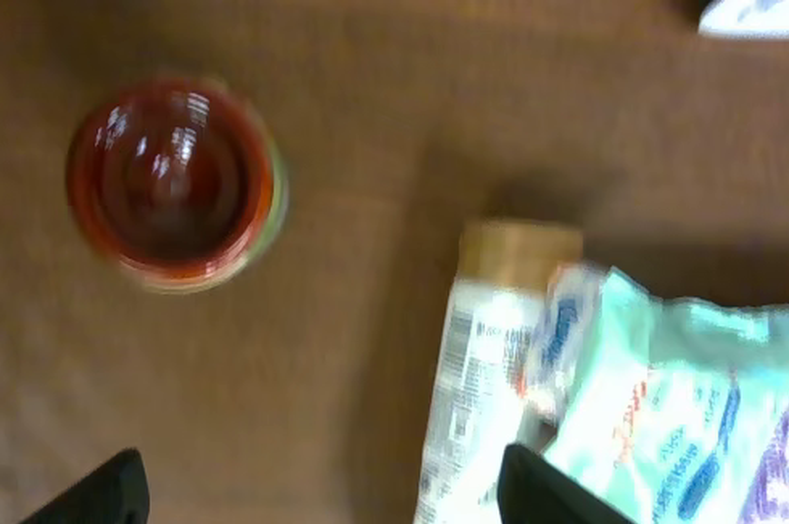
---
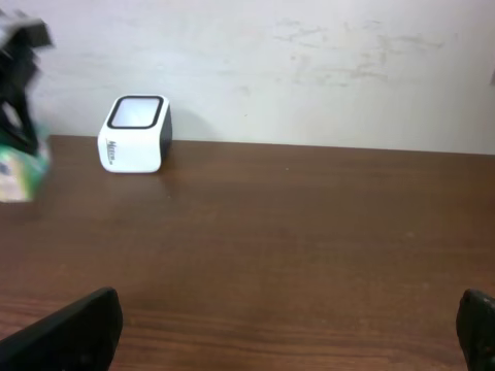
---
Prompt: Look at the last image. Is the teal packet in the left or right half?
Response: left

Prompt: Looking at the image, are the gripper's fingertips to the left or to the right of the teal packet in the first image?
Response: left

